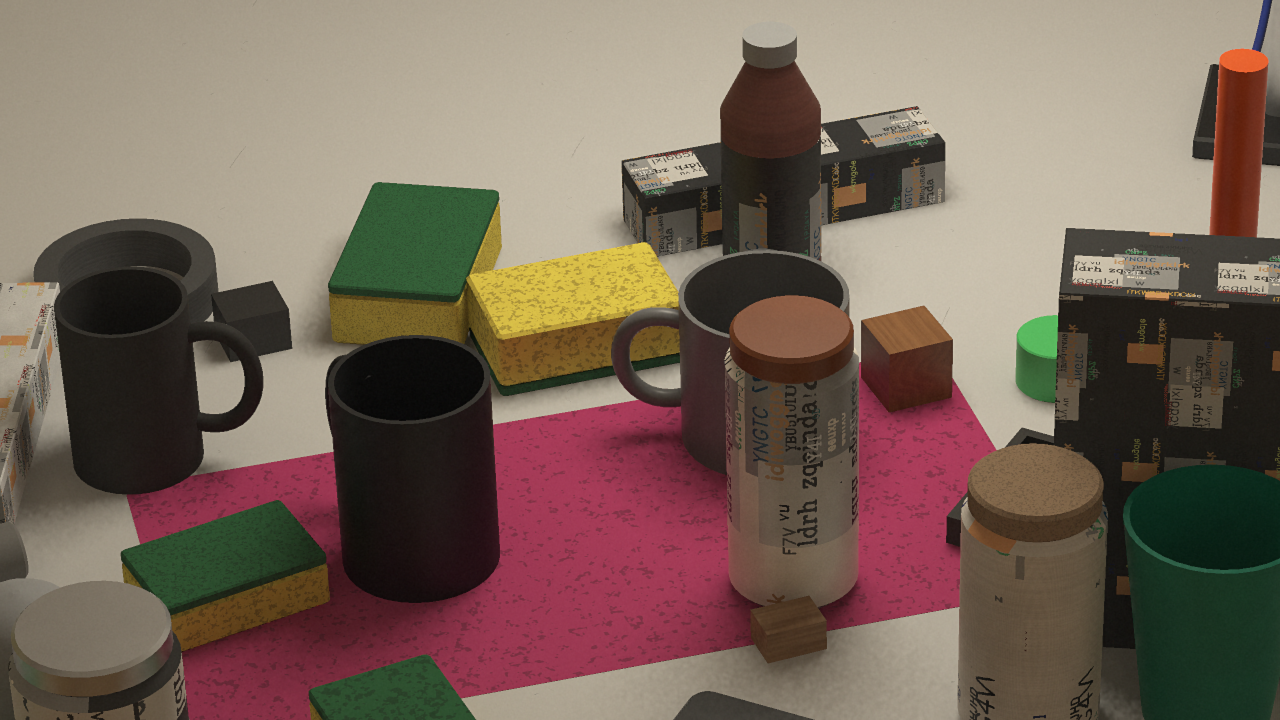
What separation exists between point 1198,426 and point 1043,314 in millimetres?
346

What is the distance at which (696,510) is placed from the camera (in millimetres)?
2124

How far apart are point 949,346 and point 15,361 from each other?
1.651 feet

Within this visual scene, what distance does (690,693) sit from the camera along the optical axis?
1994mm

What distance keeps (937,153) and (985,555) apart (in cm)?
51.5

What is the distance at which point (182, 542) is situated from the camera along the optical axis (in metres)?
2.06

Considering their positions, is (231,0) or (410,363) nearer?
(410,363)

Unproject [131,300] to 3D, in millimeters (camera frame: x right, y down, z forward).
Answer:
(-271, -32, 2163)

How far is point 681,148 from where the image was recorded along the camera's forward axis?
96.09 inches

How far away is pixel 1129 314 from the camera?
1908mm

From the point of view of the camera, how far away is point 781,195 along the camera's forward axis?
7.411 ft

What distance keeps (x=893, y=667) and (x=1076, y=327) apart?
0.679 feet

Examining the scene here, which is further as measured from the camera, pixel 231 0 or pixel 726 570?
pixel 231 0

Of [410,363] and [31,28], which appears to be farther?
[31,28]

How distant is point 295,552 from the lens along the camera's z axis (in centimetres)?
204.9

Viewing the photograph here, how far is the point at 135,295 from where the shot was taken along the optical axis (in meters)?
2.16

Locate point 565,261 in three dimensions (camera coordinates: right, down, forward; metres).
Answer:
(-0.041, -0.055, 2.260)
